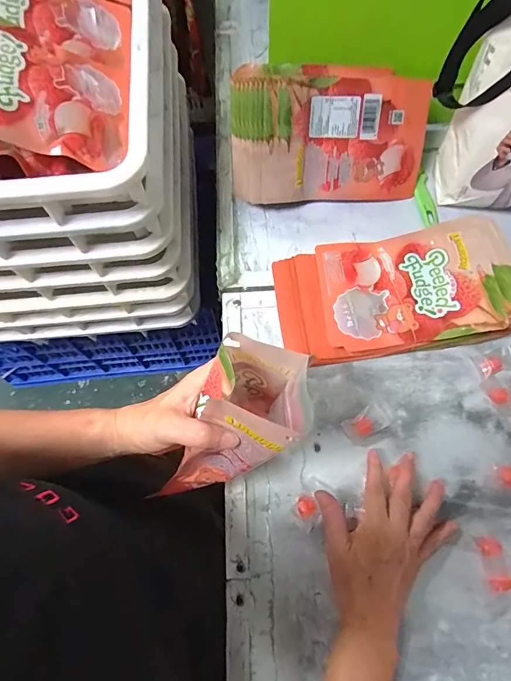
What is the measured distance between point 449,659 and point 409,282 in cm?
42.4

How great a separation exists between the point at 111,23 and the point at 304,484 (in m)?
0.625

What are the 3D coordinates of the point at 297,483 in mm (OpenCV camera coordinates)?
(51, 172, 500)

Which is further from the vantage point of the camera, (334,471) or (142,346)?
(142,346)

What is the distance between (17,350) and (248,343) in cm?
84.2

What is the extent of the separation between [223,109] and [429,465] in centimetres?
64.7

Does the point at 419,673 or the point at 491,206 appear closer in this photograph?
the point at 419,673

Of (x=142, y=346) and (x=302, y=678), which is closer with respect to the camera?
(x=302, y=678)

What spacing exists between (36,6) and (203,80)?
2.465 ft

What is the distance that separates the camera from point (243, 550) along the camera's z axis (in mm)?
471

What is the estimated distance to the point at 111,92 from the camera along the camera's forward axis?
1.617ft

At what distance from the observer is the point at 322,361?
53.8cm

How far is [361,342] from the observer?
0.525 meters

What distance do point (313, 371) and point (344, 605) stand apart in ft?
0.861

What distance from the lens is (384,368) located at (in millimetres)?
545

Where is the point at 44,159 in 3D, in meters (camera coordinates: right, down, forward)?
(-0.224, -0.193, 0.441)

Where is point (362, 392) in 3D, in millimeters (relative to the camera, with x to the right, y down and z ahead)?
(138, 68, 535)

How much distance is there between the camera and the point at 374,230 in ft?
2.060

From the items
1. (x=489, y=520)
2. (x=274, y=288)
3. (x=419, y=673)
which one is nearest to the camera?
(x=419, y=673)

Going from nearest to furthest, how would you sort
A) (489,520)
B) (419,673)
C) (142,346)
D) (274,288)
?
(419,673) < (489,520) < (274,288) < (142,346)

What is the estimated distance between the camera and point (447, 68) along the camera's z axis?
0.503 m

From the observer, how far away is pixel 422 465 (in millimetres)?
503

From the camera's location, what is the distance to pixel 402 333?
0.530 metres
